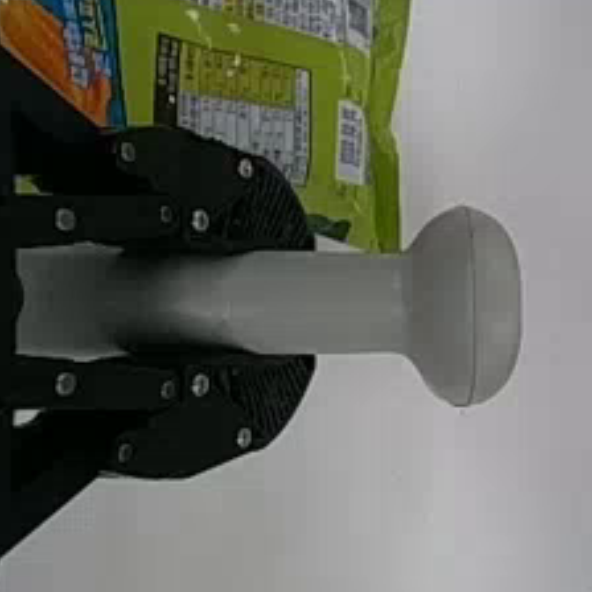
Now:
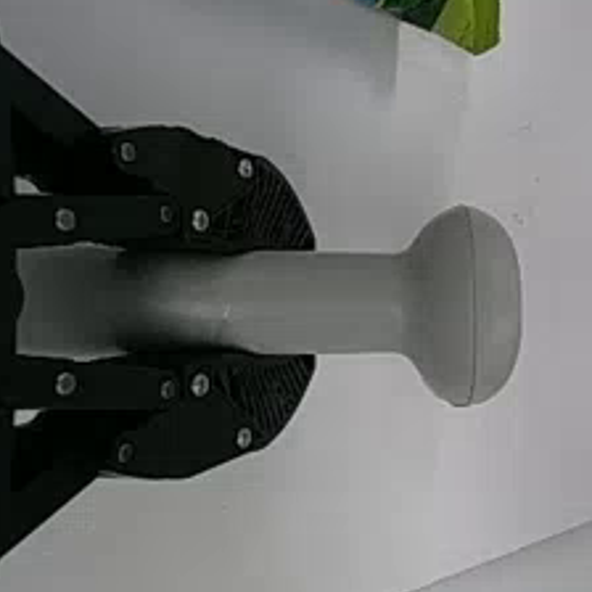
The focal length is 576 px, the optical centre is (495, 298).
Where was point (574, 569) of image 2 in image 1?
out of view
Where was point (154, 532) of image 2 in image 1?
out of view
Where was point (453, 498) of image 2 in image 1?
out of view
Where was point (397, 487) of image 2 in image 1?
out of view
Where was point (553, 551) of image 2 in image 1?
out of view
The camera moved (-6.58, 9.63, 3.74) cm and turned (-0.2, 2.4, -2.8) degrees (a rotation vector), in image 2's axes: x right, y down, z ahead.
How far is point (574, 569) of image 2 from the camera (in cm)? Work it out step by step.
In image 1: out of view, so can't triangulate
Depth ≈ 48.0 cm
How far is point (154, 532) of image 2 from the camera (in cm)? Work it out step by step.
In image 1: out of view, so can't triangulate
Depth ≈ 22.1 cm
